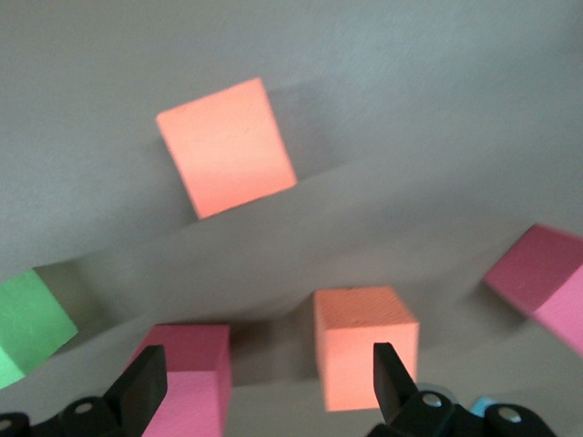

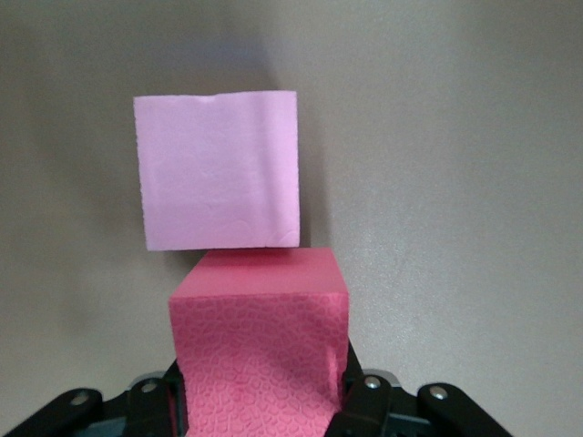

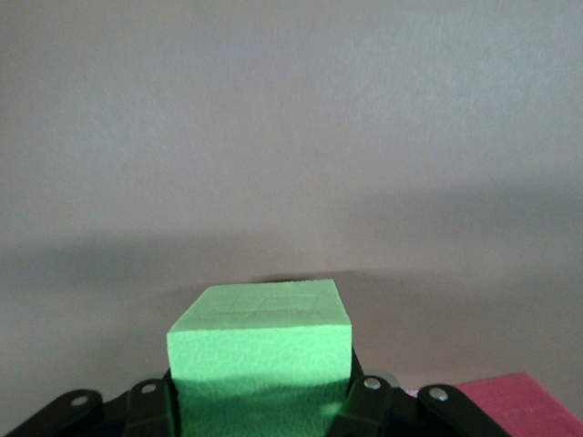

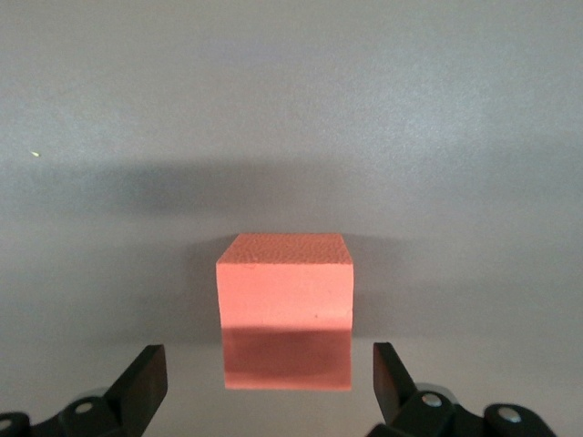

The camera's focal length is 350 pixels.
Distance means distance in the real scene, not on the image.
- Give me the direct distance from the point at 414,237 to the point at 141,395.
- around 157 millimetres
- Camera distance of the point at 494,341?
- around 215 millimetres
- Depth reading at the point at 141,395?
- around 125 millimetres
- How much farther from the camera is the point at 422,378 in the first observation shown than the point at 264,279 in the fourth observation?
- 147 millimetres
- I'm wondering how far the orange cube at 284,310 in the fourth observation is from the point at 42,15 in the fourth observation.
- around 202 millimetres
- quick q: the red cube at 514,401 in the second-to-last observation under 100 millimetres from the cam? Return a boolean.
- false
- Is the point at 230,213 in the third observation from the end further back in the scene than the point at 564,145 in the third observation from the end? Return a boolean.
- false
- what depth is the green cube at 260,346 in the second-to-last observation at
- around 111 millimetres
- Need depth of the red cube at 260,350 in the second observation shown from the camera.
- around 117 millimetres
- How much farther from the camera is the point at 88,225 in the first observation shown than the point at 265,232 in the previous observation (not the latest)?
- 55 millimetres
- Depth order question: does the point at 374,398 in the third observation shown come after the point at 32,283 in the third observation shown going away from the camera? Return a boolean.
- false
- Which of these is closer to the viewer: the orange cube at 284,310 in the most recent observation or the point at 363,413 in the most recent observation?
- the orange cube at 284,310 in the most recent observation
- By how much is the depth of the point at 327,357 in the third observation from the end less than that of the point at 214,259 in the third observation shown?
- 87 millimetres
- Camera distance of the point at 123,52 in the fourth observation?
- around 191 millimetres
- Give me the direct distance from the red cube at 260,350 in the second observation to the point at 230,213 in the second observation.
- around 53 millimetres
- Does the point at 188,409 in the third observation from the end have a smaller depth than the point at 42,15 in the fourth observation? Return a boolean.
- true
